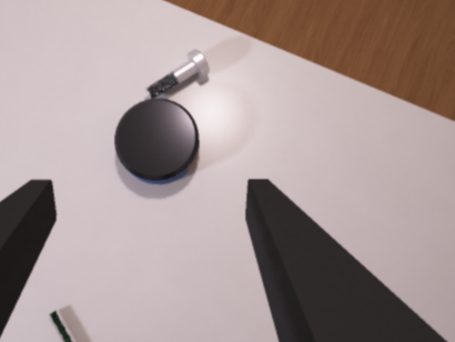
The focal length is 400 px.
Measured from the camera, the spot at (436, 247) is 0.382 meters away.
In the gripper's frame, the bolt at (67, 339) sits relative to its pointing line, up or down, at 0.236 meters down.
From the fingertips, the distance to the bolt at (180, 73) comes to 0.286 meters.
